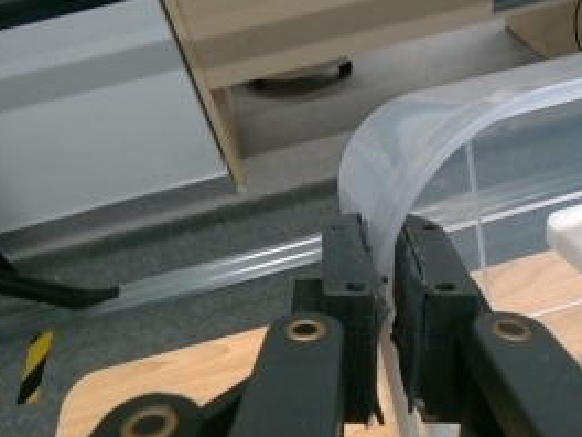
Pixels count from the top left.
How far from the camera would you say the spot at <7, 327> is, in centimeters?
approximately 126.9 centimeters
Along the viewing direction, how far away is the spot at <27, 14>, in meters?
approximately 0.783 meters
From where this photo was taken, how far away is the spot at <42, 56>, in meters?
approximately 1.134 meters
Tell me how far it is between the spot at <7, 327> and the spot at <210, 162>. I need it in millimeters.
approximately 671 millimeters
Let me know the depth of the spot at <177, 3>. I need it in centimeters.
approximately 112.6 centimeters
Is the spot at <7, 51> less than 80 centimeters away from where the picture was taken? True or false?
false
